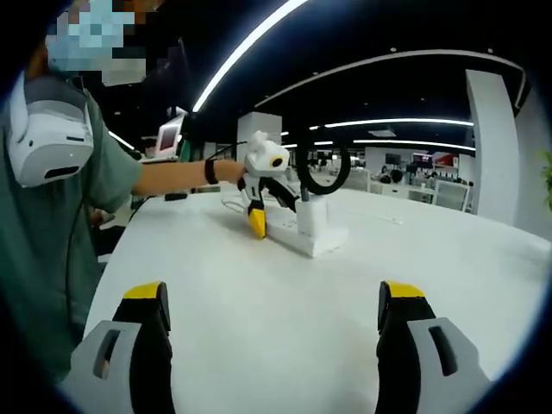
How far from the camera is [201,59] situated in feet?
7.05

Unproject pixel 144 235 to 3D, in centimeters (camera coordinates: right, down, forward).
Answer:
(-25.5, 5.5, 28.9)

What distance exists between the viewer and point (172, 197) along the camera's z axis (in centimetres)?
63.8

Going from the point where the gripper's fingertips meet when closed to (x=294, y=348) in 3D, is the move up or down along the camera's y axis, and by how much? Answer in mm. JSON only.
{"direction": "down", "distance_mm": 50}

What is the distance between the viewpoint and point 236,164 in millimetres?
388

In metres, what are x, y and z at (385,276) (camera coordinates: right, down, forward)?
(0.143, 0.090, 0.192)

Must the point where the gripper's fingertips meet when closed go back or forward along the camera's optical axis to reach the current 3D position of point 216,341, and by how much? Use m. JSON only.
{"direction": "back", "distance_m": 0.021}

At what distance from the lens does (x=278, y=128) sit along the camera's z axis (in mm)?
4931

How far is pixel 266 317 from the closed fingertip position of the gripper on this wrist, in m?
0.05

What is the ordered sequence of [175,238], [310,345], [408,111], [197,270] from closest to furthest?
[310,345] < [197,270] < [175,238] < [408,111]

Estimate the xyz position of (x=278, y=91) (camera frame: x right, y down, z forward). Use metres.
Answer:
(0.069, -2.499, 3.419)

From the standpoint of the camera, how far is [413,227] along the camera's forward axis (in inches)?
15.06

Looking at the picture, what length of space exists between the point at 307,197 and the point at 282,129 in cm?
565.3

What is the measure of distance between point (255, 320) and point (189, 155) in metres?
1.84

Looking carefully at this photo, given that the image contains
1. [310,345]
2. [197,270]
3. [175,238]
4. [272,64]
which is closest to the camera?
[310,345]

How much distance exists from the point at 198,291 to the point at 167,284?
4.2 centimetres

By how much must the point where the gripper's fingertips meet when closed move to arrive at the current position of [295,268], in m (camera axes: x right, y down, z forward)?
(0.015, 0.024, 0.095)

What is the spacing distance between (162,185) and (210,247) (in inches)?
9.26

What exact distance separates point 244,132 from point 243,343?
5283mm

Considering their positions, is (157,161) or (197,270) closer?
(197,270)

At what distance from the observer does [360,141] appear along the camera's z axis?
4.92 meters

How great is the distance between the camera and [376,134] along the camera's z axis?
449.7 centimetres

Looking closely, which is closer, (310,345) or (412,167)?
(310,345)

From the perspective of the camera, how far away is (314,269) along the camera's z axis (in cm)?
22.1

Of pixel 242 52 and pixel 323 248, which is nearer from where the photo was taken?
pixel 323 248

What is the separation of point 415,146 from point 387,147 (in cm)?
93.6

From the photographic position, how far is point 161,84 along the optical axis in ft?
8.42
